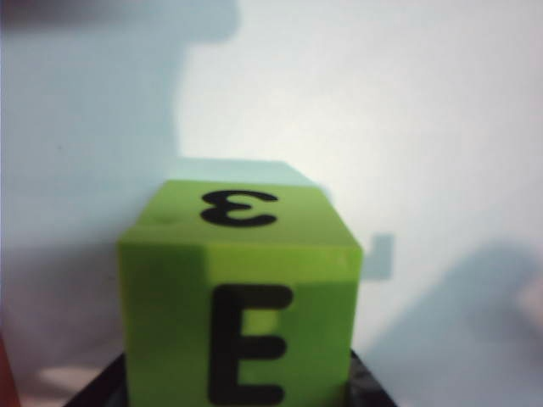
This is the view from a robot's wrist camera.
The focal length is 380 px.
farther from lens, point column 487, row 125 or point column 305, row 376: point column 487, row 125
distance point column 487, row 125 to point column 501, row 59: 0.8 in
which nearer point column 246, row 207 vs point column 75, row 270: point column 246, row 207
